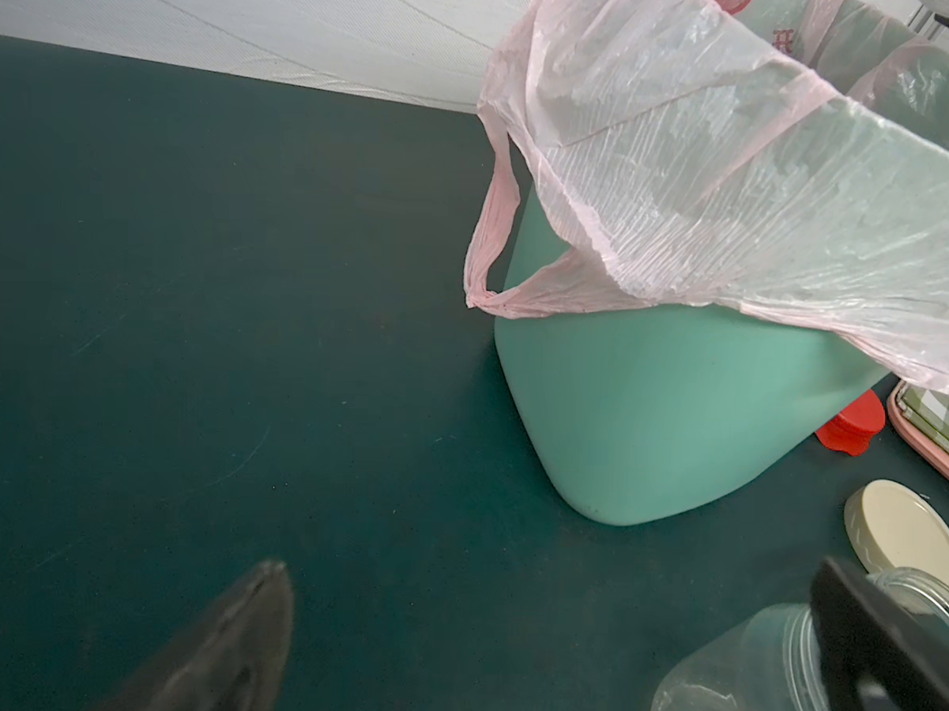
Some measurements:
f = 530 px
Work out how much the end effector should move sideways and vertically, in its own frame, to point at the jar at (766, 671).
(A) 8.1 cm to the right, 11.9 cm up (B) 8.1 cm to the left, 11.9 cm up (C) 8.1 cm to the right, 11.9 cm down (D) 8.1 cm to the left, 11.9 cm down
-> (C) 8.1 cm to the right, 11.9 cm down
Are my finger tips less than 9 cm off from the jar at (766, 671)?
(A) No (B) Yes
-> (A) No
